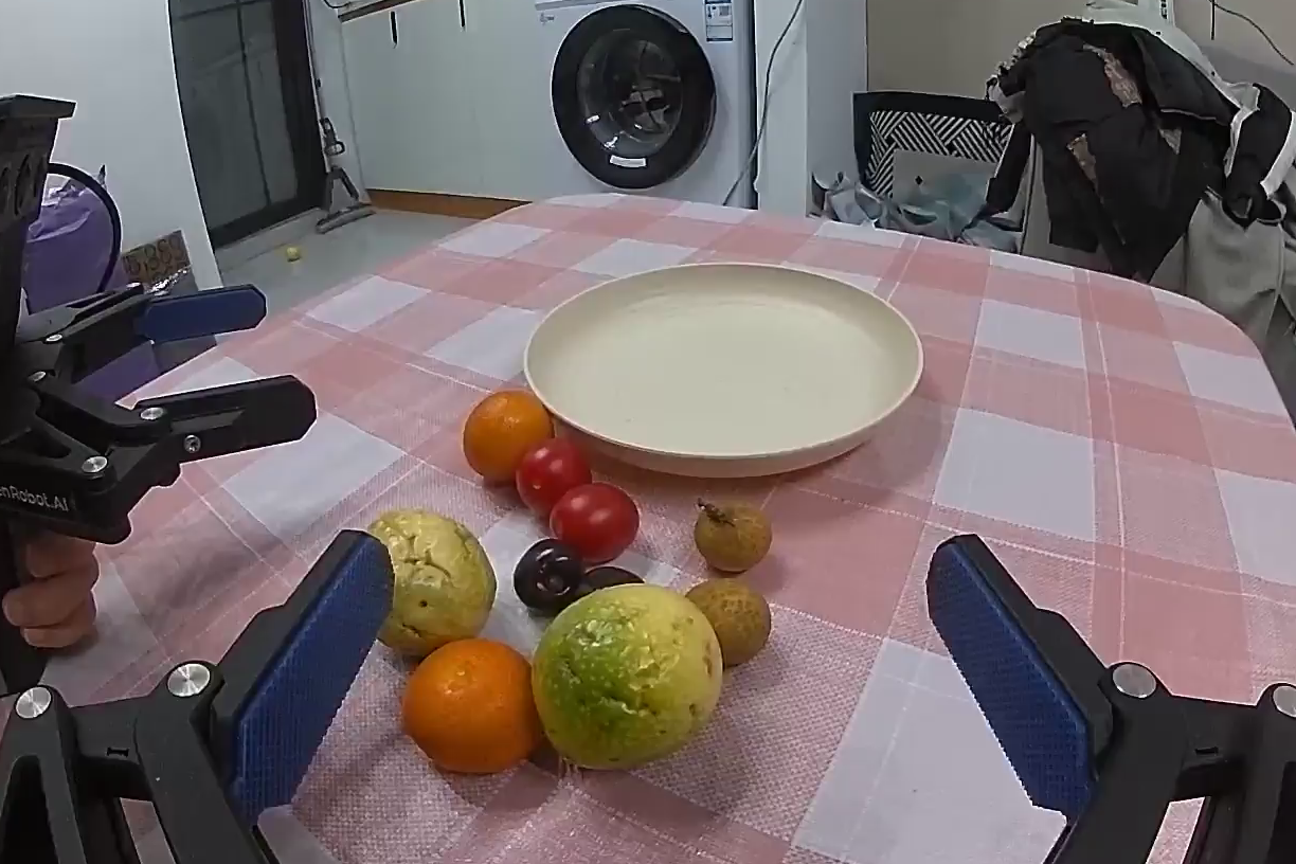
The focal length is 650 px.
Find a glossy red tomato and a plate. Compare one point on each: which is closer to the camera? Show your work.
Glossy red tomato: pixel (597, 520), depth ≈ 21.7 cm
Plate: pixel (685, 367), depth ≈ 33.6 cm
Depths: 21.7 < 33.6
Closer to the camera: glossy red tomato
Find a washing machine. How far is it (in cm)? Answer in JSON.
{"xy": [644, 33], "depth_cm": 149.1}
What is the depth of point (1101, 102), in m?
0.845
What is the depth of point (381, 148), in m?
2.515
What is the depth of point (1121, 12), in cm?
88.6
